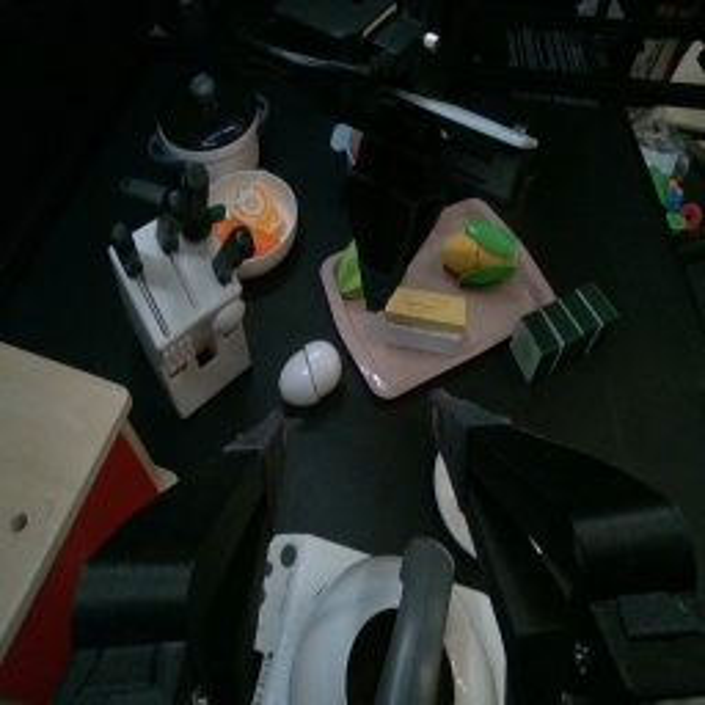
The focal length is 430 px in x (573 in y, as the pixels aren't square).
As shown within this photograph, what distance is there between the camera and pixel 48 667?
24.1cm

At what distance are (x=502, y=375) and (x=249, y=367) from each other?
9.79 inches

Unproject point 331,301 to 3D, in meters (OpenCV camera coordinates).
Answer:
(-0.023, -0.042, 0.443)

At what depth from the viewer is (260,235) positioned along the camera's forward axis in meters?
0.471

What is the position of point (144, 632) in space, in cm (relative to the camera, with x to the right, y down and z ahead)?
(-3.4, 3.3, 6.9)

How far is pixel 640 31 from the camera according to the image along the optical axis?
852 millimetres

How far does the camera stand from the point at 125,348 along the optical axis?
427mm

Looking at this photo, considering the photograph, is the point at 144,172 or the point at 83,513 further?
the point at 144,172

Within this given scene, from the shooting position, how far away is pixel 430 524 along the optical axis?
35.2 cm

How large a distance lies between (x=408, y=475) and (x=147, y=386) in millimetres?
251

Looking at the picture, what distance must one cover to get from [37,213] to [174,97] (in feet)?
0.618

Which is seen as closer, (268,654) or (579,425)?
(268,654)

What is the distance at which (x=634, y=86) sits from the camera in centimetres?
70.1

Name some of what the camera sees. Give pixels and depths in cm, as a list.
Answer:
- knife block [172, 309]: 30.3 cm
- pink cutting board [491, 337]: 44.1 cm
- egg [312, 373]: 36.9 cm

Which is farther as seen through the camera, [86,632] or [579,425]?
[579,425]

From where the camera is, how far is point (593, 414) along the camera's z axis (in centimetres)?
40.9

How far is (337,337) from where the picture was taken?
43.9 cm

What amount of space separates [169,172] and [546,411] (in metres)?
0.478
